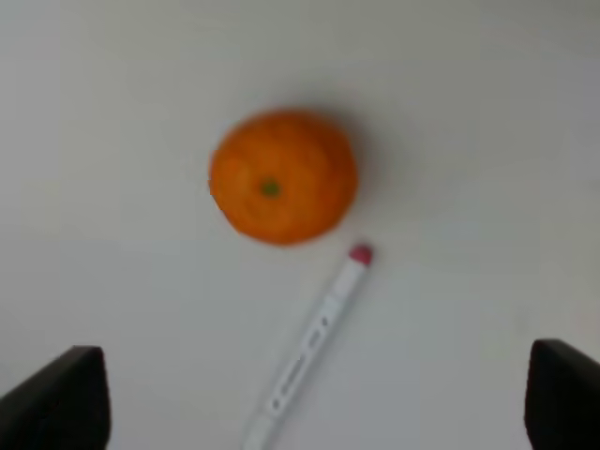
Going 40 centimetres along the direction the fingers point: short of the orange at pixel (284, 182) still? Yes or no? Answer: no
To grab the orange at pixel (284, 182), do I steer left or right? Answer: I'd say left.
